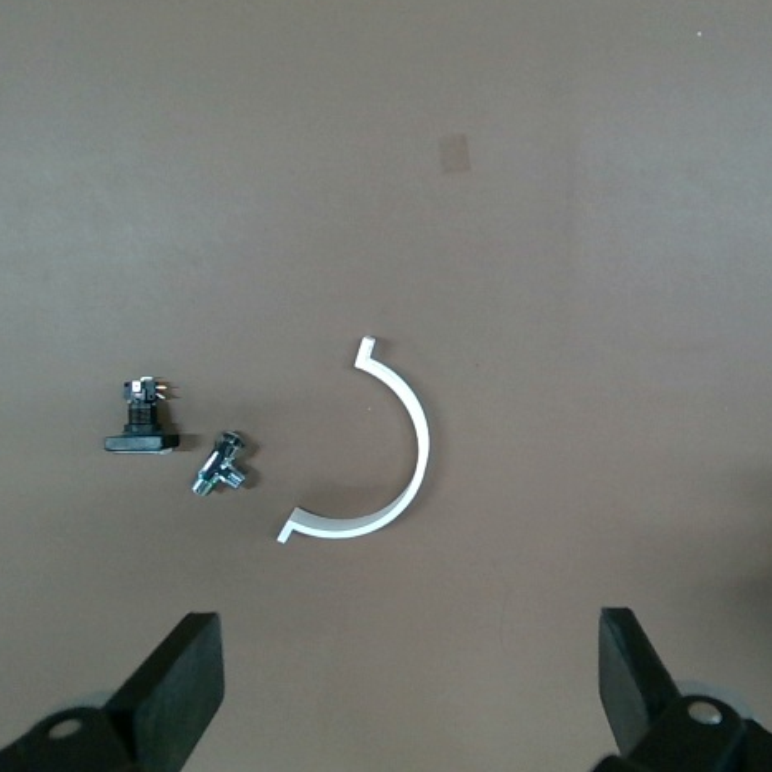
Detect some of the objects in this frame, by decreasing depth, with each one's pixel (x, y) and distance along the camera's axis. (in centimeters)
1. white curved plastic piece: [303, 521], 55.7 cm
2. silver metal connector: [219, 467], 54.8 cm

